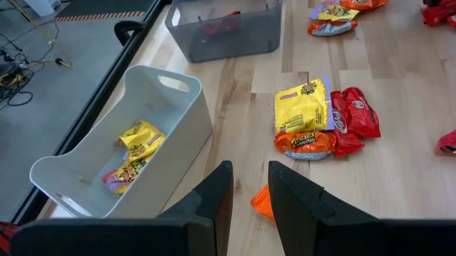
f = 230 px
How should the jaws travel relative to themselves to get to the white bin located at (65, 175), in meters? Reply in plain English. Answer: Relative to the gripper's fingertips, the white bin located at (65, 175) is positioned 0.221m left, 0.099m down and 0.158m forward.
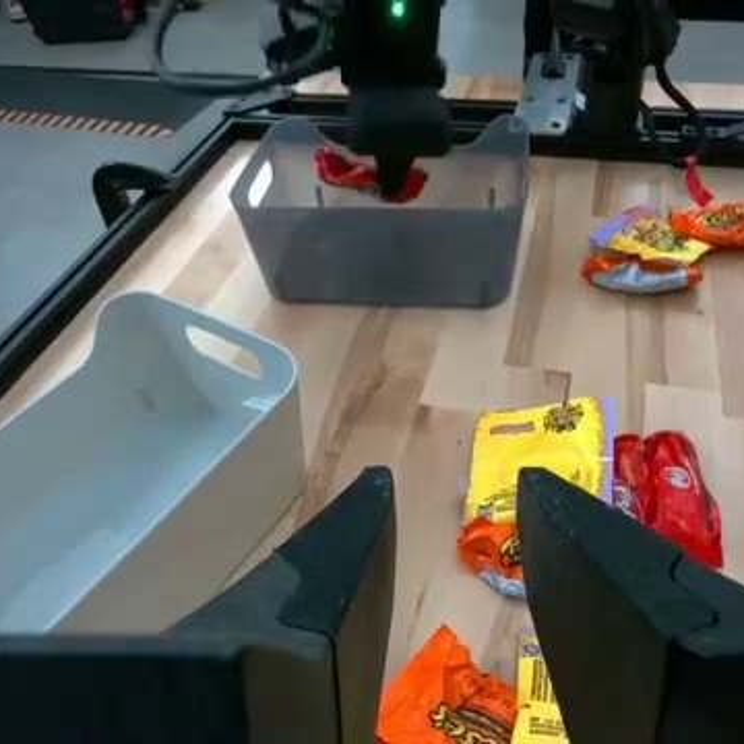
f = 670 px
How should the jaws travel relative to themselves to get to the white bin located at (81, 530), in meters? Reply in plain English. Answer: Relative to the gripper's fingertips, the white bin located at (81, 530) is positioned 0.181m left, 0.144m down and 0.213m forward.
